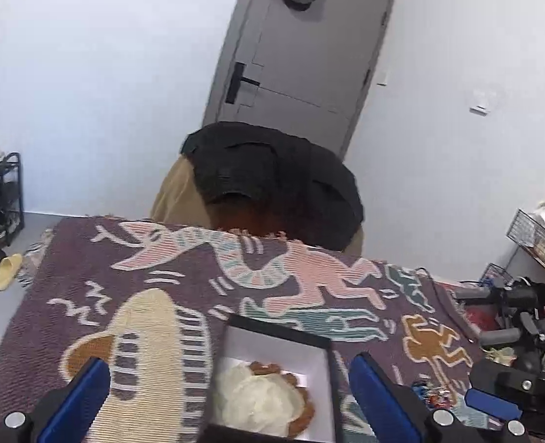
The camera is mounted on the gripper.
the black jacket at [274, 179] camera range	692 millimeters.
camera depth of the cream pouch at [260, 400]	204 millimeters.
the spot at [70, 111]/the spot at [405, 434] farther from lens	The spot at [70, 111].
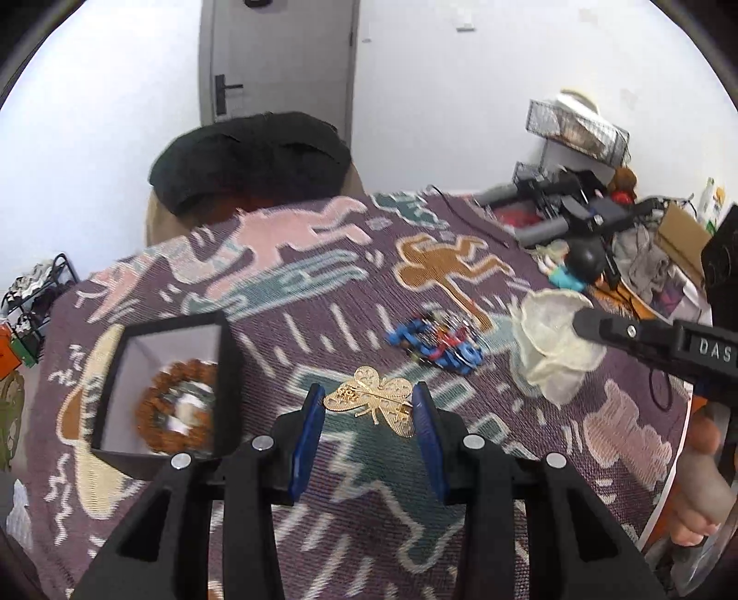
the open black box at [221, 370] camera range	166 millimeters.
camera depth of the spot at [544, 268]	365 millimeters.
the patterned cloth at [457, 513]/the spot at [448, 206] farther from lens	The spot at [448, 206].
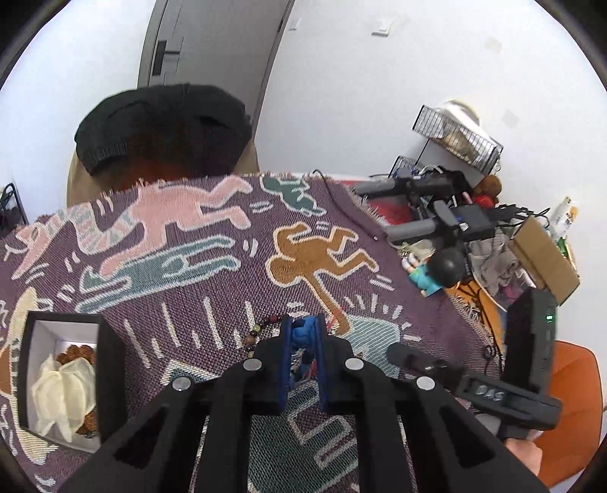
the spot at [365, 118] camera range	843 millimeters.
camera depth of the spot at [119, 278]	214 millimeters.
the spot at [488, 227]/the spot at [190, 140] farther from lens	The spot at [190, 140].
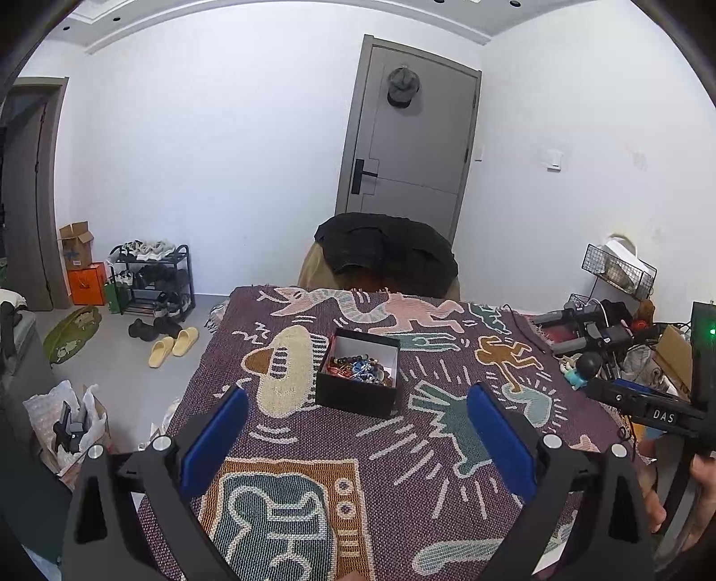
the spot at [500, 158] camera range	1328 millimeters.
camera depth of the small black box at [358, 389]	335 millimeters.
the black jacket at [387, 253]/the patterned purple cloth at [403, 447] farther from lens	The black jacket.
